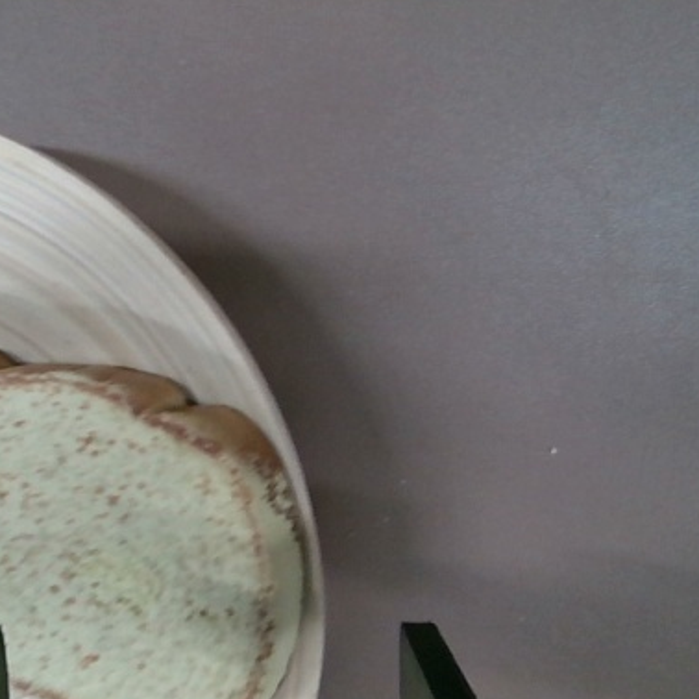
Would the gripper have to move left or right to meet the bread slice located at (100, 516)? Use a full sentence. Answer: With respect to the fingers, the bread slice located at (100, 516) is located on the left.
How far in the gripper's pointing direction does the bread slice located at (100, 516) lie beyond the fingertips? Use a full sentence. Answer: To be level with the bread slice located at (100, 516), the gripper must still advance 4.7 cm.
